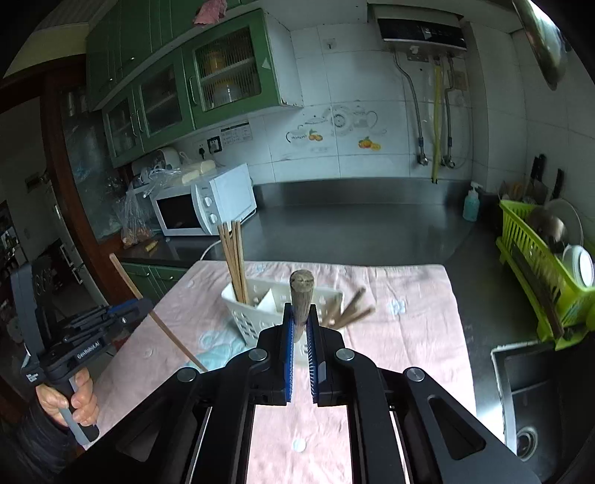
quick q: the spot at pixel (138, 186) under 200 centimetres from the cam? Yes.
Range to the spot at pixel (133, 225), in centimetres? Approximately 106 centimetres.
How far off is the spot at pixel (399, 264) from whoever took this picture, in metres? Approximately 0.61 metres.
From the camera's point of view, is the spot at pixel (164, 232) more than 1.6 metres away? No.
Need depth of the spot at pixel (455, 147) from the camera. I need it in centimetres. Approximately 76 centimetres.
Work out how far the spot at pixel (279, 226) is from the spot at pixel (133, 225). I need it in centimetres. Approximately 87 centimetres.
